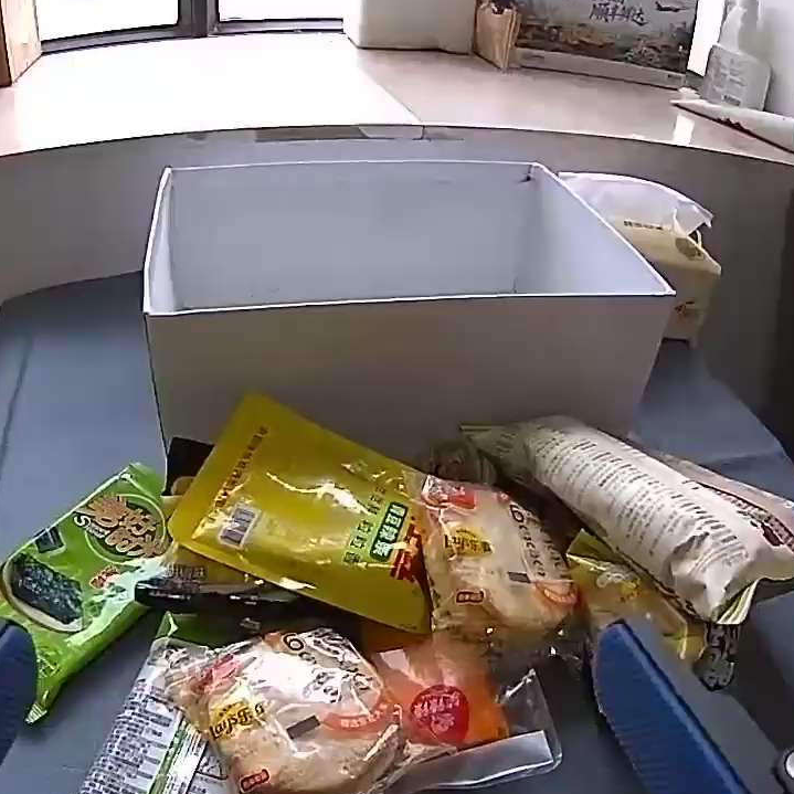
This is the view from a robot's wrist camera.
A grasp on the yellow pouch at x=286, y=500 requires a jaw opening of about 4.2 inches.
